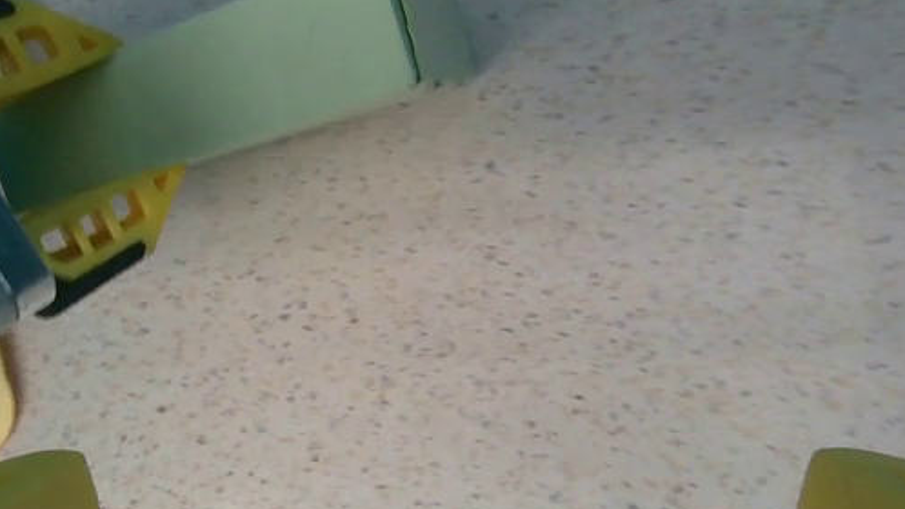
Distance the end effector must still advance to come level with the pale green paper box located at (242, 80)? 14cm
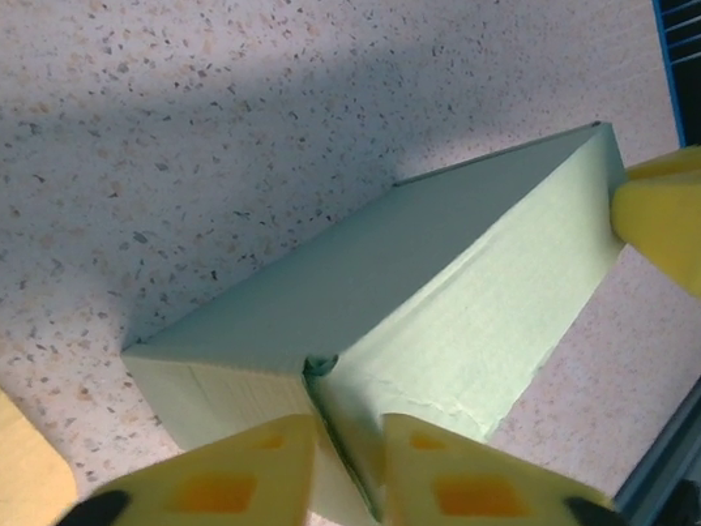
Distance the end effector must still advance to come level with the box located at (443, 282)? 3cm
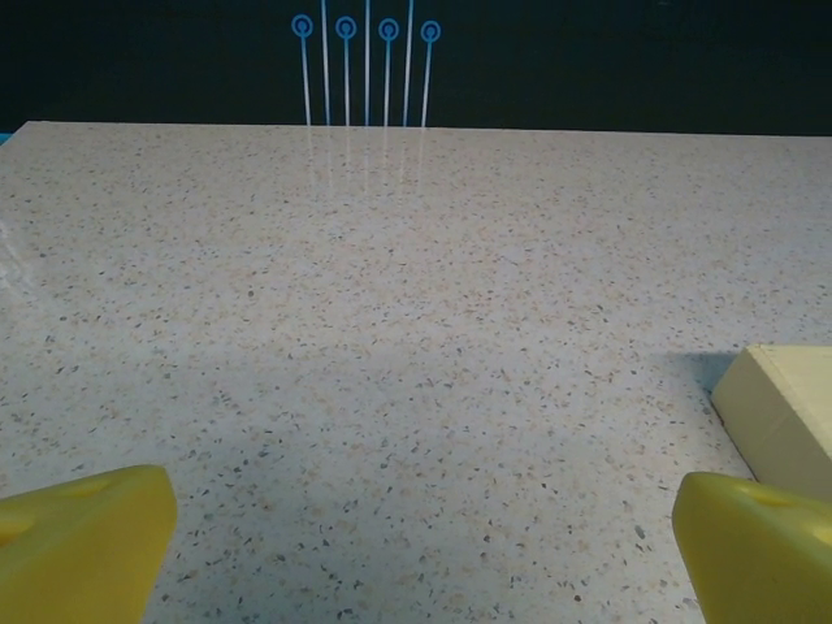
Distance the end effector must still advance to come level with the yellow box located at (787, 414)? 10cm
